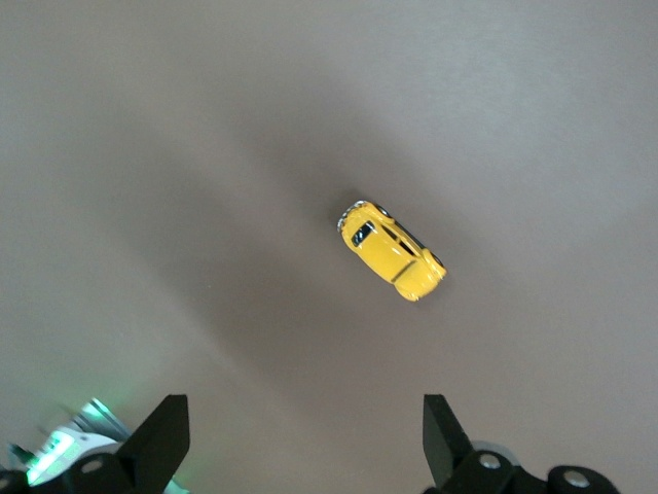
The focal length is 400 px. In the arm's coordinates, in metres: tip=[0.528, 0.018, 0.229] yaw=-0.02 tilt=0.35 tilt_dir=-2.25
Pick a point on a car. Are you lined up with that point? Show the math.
Car: at (394, 251)
Spot straight below the gripper: (370, 241)
Error right in the picture ≈ 0.021 m
Error up in the picture ≈ -0.009 m
Picture right, in the arm's axes = (cos(yaw), sin(yaw)) = (cos(-0.02), sin(-0.02)) = (1.000, -0.020)
Picture up, in the arm's axes = (-sin(yaw), cos(yaw)) = (0.020, 1.000)
Move = error right * picture right + error up * picture up = 0.021 * (1.000, -0.020) + (-0.009) * (0.020, 1.000) = (0.021, -0.009) m
Goal = tip + move = (0.528, 0.018) + (0.021, -0.009) = (0.549, 0.009) m
Length of the move = sqrt(0.021^2 + (-0.009)^2) = 0.023 m
Lined up (within 0.02 m)? 0.023 >= 0.02, so no
